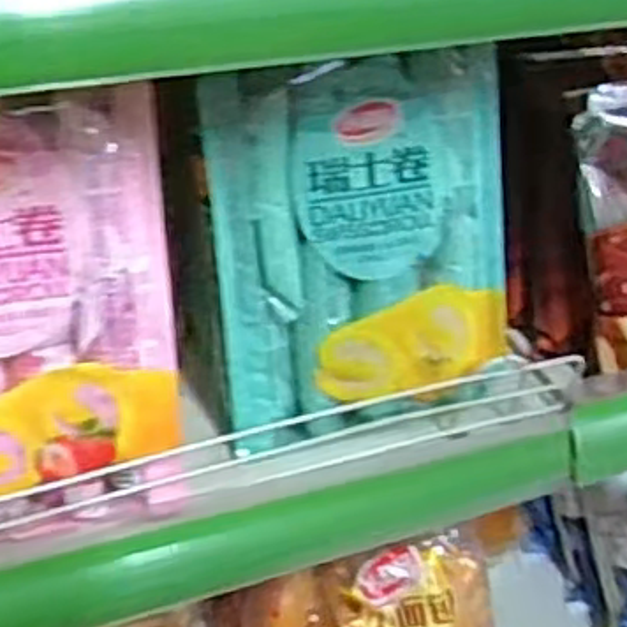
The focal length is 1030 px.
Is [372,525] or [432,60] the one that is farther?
[372,525]

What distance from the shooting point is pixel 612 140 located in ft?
1.618

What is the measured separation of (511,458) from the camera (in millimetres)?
733

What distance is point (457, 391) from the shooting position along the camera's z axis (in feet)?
1.635

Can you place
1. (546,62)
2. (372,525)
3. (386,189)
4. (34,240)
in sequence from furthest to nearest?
1. (372,525)
2. (546,62)
3. (386,189)
4. (34,240)

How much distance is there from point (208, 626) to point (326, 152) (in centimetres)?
34.8

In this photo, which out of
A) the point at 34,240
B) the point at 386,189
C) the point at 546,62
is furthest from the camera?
the point at 546,62

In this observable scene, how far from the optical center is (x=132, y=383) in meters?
0.435

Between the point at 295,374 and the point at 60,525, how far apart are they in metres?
0.122

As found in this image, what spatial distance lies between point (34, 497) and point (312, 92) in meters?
0.204

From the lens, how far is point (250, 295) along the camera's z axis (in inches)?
18.07

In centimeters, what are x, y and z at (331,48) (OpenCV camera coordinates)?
(0.7, -9.8, 37.7)

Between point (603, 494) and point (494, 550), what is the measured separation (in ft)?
0.444

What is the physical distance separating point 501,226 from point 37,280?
0.683 ft

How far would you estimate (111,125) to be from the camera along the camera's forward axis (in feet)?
1.344

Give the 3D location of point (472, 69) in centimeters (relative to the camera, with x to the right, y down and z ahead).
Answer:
(7.0, -10.8, 44.6)

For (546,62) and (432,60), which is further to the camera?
(546,62)

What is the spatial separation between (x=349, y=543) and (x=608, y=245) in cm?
34.4

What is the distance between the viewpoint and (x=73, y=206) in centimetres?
40.6

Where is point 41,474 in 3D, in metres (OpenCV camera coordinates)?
(-0.112, 0.066, 0.434)

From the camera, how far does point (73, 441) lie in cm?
43.5

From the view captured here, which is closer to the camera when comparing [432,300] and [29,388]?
[29,388]

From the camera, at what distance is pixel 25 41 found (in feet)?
1.132
